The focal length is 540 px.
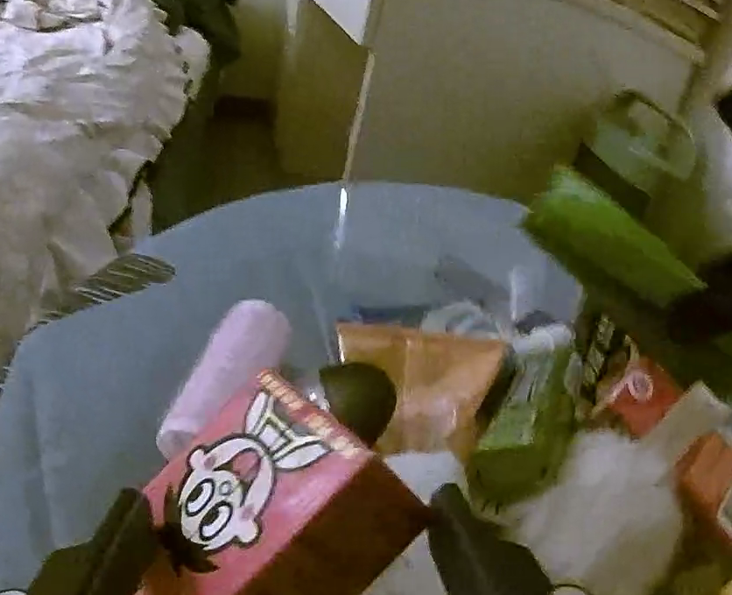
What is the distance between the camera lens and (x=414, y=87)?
0.738 m

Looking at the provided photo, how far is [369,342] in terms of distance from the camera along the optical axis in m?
0.207

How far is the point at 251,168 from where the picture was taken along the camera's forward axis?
1.525 m

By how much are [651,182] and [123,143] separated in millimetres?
685

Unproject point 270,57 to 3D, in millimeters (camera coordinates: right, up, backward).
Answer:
(-306, 850, -1750)

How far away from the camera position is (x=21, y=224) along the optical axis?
37.0cm

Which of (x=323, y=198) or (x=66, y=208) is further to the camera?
(x=66, y=208)

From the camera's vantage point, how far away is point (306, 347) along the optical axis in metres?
0.236

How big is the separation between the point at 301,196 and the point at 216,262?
0.309ft

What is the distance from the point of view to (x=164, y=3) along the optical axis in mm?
1152

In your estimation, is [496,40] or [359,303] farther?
[496,40]

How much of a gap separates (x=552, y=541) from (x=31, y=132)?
537 mm

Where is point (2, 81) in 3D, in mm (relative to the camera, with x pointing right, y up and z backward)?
(-528, 350, -636)

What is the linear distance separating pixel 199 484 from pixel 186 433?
0.178 ft

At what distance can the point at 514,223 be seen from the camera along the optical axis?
393 mm

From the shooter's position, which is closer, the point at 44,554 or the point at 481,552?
the point at 481,552

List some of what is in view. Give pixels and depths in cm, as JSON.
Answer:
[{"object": "white cabinet", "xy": [479, 68], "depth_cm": 73.2}, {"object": "red cartoon-printed box", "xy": [251, 559], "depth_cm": 8.7}, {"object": "pale blue trash bag", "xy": [59, 410], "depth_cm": 17.0}, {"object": "green box", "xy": [619, 244], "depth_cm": 17.0}]

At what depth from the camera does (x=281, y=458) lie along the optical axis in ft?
0.330
